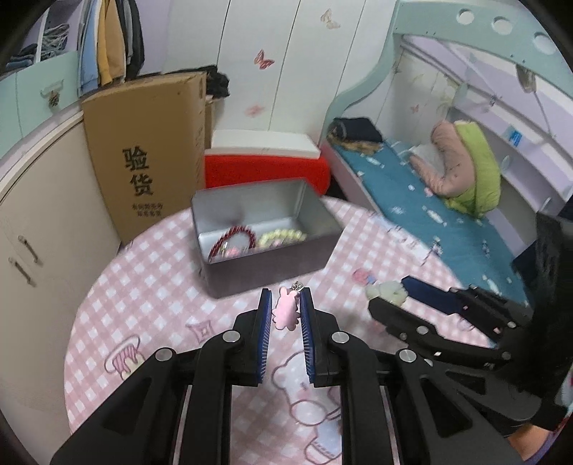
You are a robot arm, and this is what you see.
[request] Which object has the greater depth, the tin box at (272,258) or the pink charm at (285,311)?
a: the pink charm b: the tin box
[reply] b
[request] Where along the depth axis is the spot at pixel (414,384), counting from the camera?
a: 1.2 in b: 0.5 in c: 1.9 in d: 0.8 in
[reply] c
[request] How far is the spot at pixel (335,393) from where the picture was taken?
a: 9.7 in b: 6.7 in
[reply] b
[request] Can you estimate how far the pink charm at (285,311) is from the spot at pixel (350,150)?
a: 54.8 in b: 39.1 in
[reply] a
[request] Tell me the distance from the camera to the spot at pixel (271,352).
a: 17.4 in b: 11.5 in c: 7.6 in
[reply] c
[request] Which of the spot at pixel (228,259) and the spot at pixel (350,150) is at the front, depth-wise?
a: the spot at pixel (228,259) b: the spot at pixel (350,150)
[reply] a
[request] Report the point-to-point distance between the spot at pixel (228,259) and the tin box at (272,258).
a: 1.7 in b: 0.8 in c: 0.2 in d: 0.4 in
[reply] a
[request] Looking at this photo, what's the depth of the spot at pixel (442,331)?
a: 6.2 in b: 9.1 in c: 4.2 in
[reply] b
